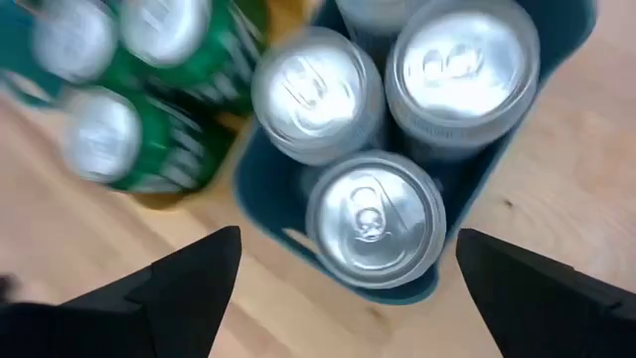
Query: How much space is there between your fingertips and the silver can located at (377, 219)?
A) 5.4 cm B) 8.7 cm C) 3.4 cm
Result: C) 3.4 cm
